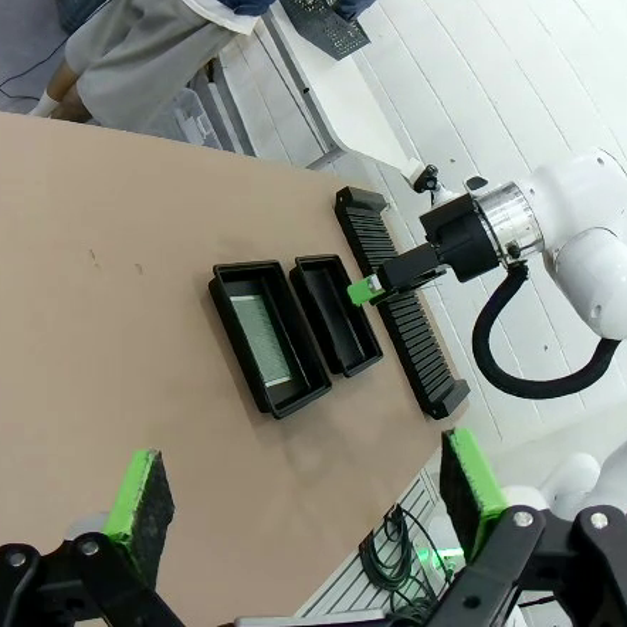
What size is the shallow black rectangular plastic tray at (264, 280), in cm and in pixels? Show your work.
Actual span ≈ 18.8 cm
Edges: (238, 264), (299, 407)
Apparent span = √((299 − 238)² + (407 − 264)²) = 155 px
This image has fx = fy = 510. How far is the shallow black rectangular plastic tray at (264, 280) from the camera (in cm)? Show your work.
Distance = focal length × actual span ÷ apparent span = 510 × 18.8 ÷ 155 = 61.9 cm
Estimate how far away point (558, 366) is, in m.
1.88
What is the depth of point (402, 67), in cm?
206.1
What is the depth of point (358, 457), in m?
0.69
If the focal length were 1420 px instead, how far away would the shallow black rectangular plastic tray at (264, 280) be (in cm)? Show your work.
Distance = focal length × actual span ÷ apparent span = 1420 × 18.8 ÷ 155 = 172.2 cm
